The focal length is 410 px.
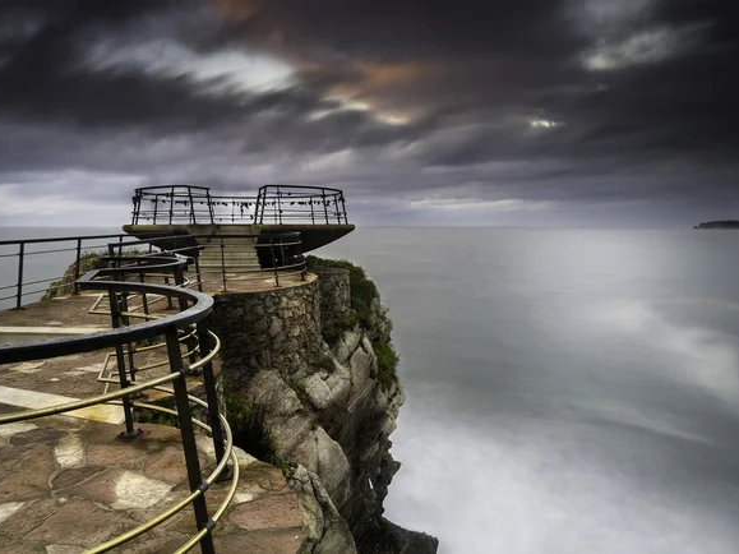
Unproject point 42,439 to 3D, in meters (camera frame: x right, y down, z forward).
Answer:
(-2.69, 1.34, 3.31)

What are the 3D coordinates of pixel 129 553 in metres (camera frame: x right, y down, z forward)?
(-1.32, 1.52, 2.21)

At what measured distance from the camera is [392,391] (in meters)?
14.4

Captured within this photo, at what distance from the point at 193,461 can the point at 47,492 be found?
165 cm

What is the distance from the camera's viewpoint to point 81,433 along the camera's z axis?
3.38 m

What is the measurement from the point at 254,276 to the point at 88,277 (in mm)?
8955

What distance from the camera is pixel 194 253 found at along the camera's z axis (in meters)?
7.50

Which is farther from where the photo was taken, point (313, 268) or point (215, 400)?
point (313, 268)

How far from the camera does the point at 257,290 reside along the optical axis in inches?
370

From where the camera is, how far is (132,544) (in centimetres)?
229

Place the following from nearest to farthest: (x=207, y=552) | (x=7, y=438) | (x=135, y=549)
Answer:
(x=207, y=552), (x=135, y=549), (x=7, y=438)

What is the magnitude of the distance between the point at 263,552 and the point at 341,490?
8.21 metres

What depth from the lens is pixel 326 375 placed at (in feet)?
34.8

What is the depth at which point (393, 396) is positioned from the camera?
14.5m

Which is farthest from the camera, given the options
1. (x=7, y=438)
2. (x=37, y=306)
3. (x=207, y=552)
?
(x=37, y=306)

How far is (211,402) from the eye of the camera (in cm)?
236

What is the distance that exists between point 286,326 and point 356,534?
27.8 feet

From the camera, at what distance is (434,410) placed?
5846 centimetres

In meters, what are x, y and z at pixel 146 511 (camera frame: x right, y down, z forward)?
(-1.36, 1.43, 2.45)

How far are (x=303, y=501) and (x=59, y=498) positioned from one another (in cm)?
374

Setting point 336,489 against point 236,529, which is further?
point 336,489

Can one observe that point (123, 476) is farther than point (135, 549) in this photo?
Yes

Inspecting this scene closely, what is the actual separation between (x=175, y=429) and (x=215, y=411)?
56.2 inches
